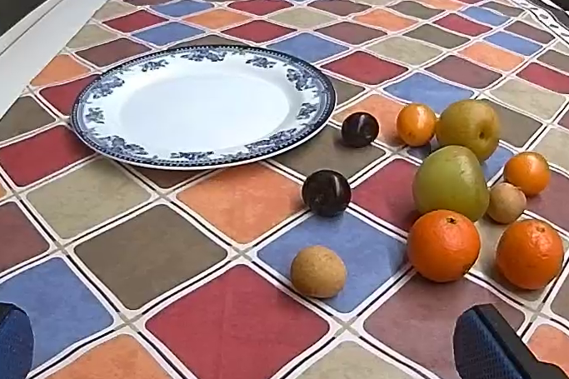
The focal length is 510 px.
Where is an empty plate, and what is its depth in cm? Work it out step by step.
Position in the image: (203, 107)
Edge pixels: (70, 115), (335, 99)
Apparent size = √((335 - 70)² + (115 - 99)²) = 265 px
Actual size ≈ 21.7 cm
Depth = focal length · actual size / apparent size = 510 · 21.7 / 265 = 41.8 cm
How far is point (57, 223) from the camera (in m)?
0.313
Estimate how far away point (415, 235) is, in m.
0.261
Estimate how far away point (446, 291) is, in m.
0.257
